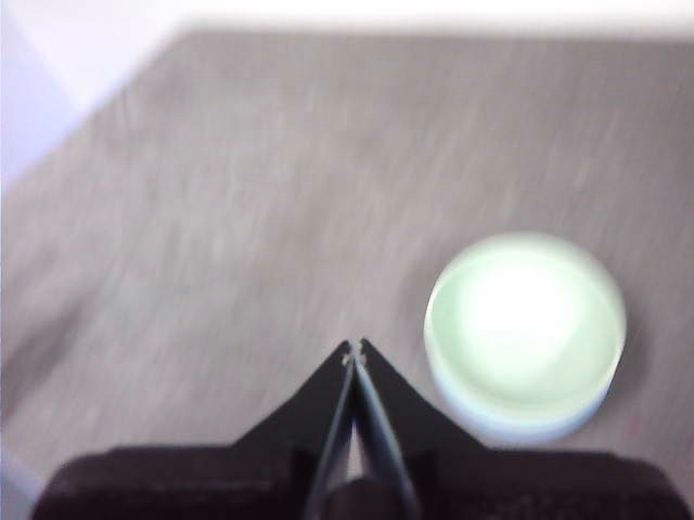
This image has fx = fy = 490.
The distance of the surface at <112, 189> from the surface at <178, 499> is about 0.770 metres.
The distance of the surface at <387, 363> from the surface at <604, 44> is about 0.722 metres.
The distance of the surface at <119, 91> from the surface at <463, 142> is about 0.673 metres.
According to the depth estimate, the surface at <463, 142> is 0.621 metres from the camera.
